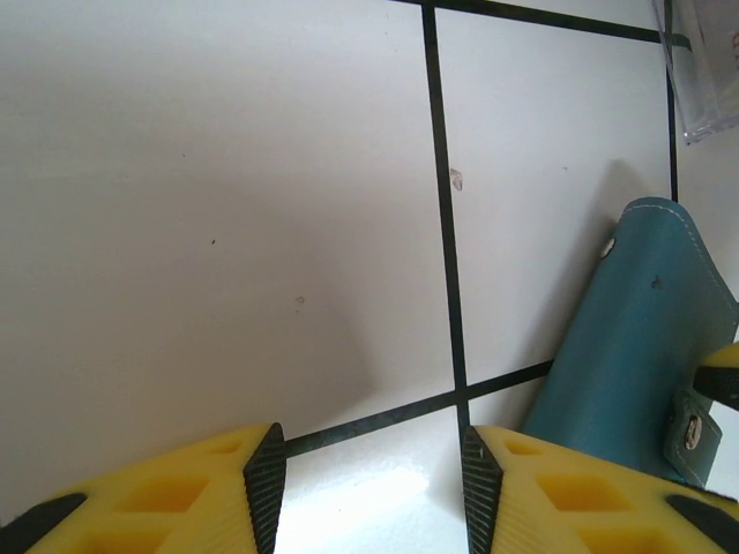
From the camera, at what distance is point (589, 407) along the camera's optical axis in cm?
11.7

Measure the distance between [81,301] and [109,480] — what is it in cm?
3.2

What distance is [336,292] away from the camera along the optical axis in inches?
4.04

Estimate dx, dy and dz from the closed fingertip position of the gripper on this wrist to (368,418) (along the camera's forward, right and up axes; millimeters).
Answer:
(14, -1, 1)

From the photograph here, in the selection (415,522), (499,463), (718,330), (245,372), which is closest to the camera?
(499,463)

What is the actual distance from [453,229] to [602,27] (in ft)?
0.28

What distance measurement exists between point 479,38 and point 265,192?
0.07 meters

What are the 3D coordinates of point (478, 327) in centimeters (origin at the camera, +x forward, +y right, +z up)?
(12.1, 3.0, -1.3)

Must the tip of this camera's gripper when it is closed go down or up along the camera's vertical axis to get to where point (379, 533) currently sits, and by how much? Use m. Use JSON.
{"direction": "down", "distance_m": 0.027}

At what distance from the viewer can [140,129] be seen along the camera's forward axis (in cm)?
8.3

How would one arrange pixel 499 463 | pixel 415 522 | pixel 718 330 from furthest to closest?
pixel 718 330 > pixel 415 522 > pixel 499 463

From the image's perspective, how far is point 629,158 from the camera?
147 millimetres

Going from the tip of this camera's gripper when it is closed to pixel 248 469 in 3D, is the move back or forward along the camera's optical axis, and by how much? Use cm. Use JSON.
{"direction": "back", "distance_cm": 2.1}

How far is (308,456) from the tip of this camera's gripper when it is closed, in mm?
17

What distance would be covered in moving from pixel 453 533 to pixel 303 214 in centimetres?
9.2

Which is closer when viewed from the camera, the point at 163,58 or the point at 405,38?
the point at 163,58

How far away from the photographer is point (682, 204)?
0.16 meters

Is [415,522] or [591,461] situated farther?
[415,522]

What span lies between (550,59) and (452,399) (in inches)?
3.92

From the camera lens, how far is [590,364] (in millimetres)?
121

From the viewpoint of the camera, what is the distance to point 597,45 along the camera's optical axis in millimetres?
138

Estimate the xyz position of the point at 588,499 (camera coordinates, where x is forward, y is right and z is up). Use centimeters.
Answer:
(7.0, 3.4, -3.4)

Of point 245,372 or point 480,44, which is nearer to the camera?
point 245,372

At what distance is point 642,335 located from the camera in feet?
0.41

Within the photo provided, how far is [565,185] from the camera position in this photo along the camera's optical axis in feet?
0.44

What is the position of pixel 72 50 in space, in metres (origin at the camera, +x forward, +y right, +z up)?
(0.078, -0.051, 0.040)
